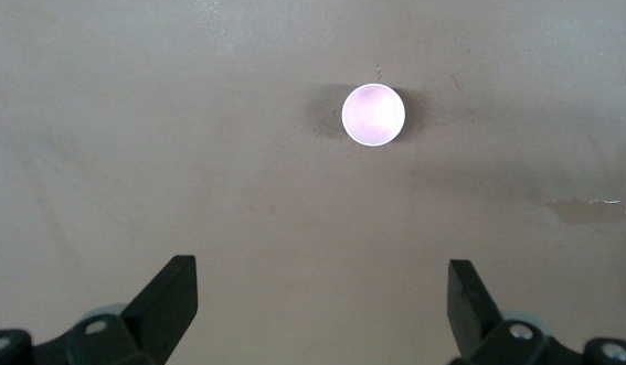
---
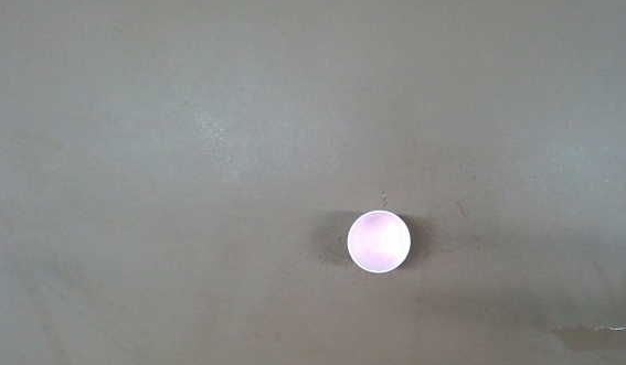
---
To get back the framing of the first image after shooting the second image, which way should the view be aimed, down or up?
Down
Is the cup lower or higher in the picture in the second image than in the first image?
Lower
